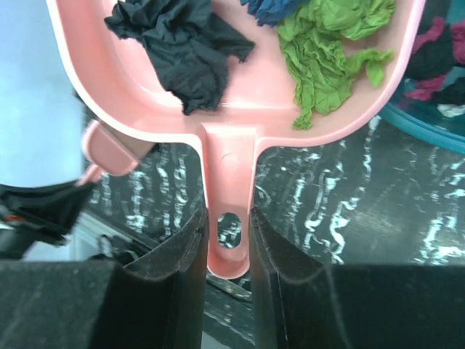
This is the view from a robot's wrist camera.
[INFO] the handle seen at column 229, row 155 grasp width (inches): 0.9
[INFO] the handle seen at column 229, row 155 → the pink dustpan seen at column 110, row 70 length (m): 0.070
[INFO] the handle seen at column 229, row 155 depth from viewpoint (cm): 13.7
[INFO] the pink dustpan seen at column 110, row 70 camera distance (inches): 5.3
